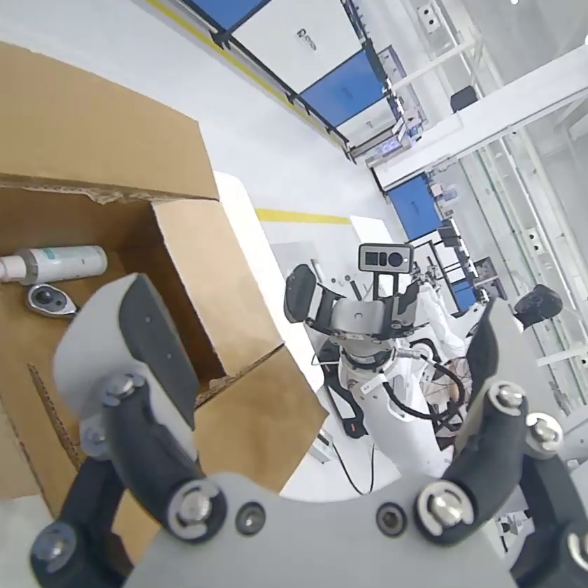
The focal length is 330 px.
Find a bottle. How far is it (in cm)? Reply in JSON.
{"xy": [52, 264], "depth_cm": 35.9}
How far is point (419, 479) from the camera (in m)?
0.06
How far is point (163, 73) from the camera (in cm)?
192.4
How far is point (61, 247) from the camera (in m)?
0.38
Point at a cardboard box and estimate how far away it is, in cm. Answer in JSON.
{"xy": [75, 124], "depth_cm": 30.4}
